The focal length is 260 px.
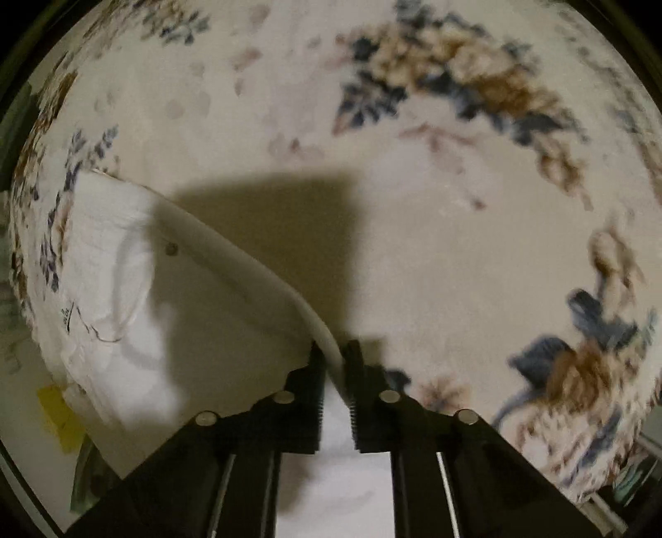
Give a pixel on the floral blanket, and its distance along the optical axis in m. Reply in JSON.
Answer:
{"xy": [435, 228], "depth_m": 0.106}

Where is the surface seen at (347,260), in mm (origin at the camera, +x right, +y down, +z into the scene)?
(6, -9, 109)

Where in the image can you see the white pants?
(124,265)

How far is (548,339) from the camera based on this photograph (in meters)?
0.103

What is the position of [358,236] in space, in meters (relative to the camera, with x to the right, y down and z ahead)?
(0.010, -0.019, 0.108)

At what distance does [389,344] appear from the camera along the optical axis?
0.356ft

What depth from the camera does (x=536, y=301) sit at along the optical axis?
4.09 inches

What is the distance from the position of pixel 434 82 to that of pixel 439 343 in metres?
0.143

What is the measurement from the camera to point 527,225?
0.104 m

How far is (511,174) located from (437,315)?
0.290ft

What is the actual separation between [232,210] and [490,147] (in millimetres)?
138

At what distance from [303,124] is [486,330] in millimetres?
134

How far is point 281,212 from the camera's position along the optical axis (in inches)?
4.31

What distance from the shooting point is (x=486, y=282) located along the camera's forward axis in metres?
0.105

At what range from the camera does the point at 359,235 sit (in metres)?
0.108

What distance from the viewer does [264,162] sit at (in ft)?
0.357

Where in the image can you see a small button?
[171, 248]
